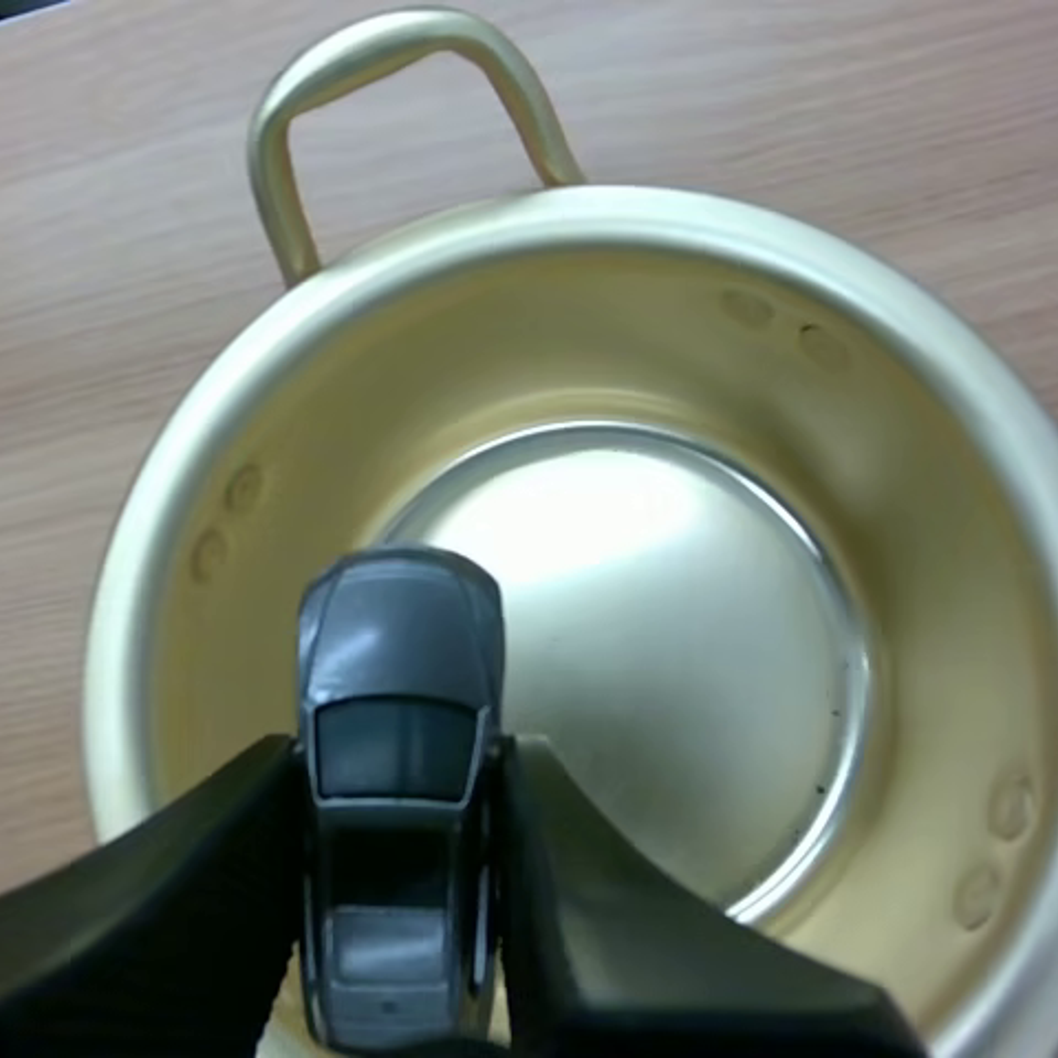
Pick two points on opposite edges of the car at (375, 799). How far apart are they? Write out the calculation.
Real span ≈ 2.2 cm
Edge pixels: (309, 799), (488, 799)
Span in the image = 488 - 309 = 179 px
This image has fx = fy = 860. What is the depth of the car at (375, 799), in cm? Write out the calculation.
Depth = focal length × real span / span in the image = 860 × 2.2 / 179 = 10.6 cm
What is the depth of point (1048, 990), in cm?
11.7
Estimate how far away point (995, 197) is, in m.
0.211
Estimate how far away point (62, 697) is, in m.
0.222
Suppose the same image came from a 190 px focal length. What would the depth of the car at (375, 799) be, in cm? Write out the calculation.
Depth = focal length × real span / span in the image = 190 × 2.2 / 179 = 2.3 cm
